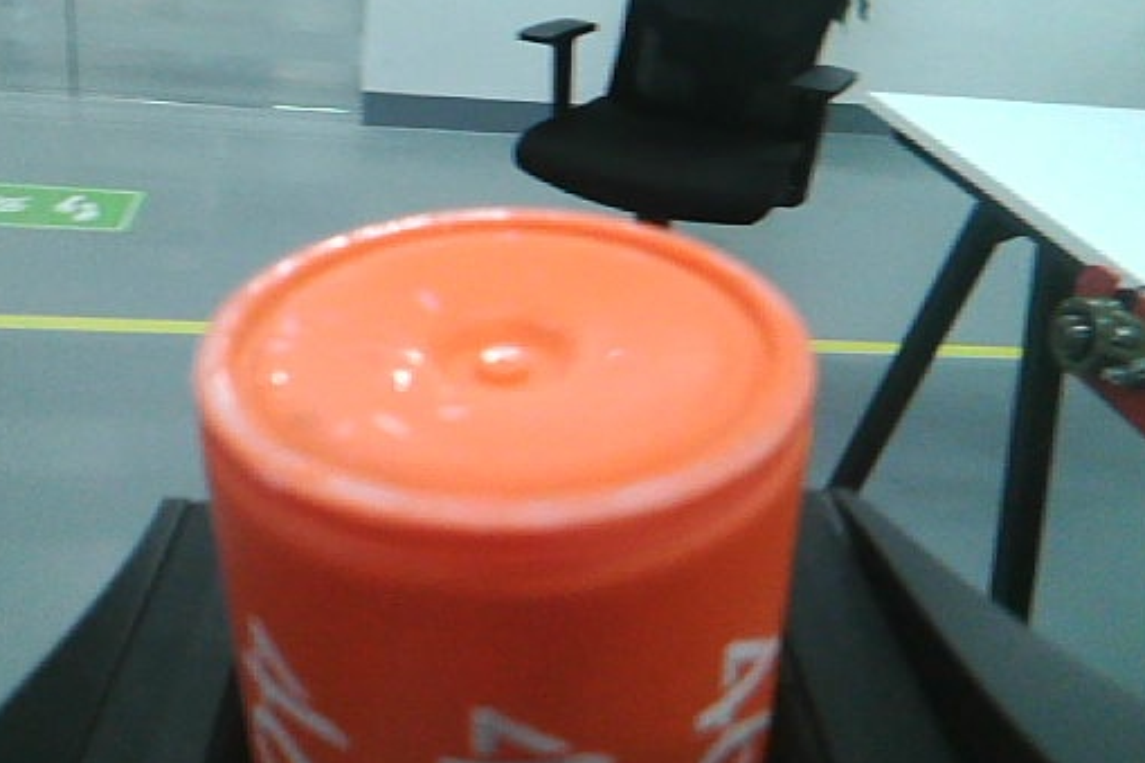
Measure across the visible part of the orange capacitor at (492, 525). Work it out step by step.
Actual span ≈ 4.2 cm
Opposite edges: (214, 525), (797, 525)
Span in pixels = 797 − 214 = 583 px
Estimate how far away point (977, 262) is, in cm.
148.3
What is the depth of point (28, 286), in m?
2.331
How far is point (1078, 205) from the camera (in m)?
1.185
